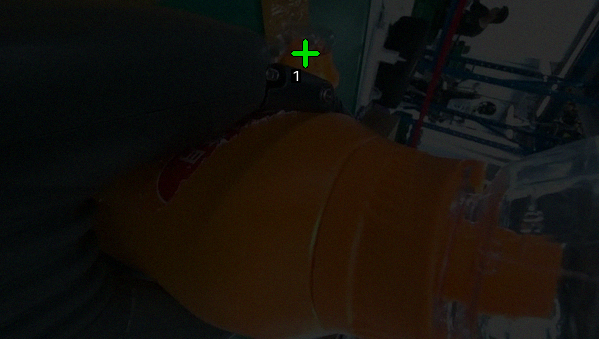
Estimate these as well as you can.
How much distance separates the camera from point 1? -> 490mm
